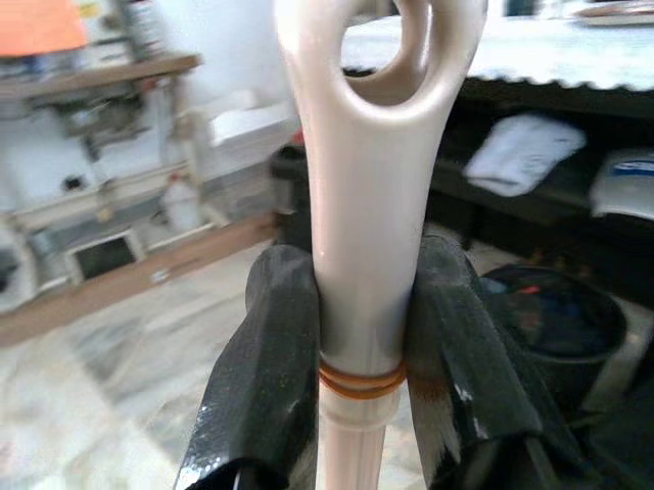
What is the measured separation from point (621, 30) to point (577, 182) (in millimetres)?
286

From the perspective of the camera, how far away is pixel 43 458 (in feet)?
3.218

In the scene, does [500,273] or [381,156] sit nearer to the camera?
[381,156]

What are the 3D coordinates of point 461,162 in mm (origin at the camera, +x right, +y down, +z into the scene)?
(328, -194, 1027)

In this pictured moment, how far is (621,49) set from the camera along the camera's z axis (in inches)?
29.61

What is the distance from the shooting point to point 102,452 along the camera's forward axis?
3.212ft

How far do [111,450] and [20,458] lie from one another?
8.50 inches

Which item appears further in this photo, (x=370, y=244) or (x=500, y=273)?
(x=500, y=273)

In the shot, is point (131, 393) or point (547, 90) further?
point (131, 393)

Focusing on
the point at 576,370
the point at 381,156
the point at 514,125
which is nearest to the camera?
the point at 381,156

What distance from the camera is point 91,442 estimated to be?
100.6 centimetres

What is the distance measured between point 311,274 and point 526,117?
1039 mm

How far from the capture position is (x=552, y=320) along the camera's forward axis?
848 millimetres

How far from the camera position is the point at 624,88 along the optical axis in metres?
0.767

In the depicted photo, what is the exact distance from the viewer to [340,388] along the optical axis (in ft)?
0.300

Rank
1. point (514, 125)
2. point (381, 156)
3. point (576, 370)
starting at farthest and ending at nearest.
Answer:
point (514, 125)
point (576, 370)
point (381, 156)

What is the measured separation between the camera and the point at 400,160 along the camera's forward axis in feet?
0.217

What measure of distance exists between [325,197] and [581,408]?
105.4cm

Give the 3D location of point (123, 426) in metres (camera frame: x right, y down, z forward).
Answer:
(-0.511, 0.462, 1.033)

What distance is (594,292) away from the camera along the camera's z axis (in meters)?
0.893

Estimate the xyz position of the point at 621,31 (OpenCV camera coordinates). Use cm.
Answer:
(52.7, -37.8, 75.0)

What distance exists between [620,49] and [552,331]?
21.29 inches
